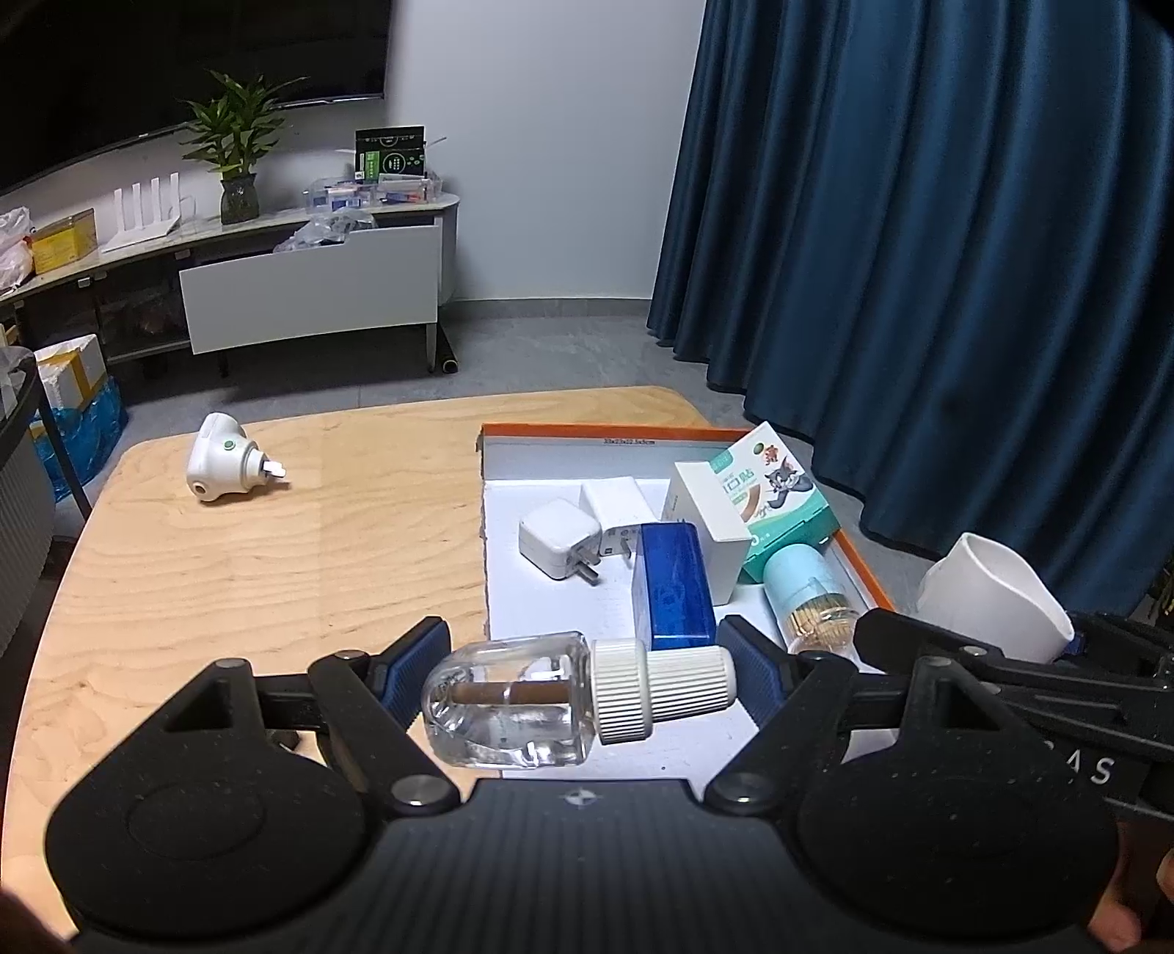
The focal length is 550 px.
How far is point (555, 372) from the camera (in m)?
1.447
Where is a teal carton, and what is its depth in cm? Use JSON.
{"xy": [780, 505], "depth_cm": 33.9}
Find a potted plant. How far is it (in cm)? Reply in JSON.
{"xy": [234, 130], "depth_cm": 85.7}
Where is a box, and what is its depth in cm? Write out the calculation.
Position in the image: (698, 501)
Endpoints: (672, 471), (737, 577)
Size in the image = √((737 − 672)² + (577 − 471)²) = 124 px
Real size ≈ 7.8 cm
Depth = focal length × real size ÷ size in the image = 550 × 7.8 ÷ 124 = 34.6 cm
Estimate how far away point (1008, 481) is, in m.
0.781
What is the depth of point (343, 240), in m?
0.974
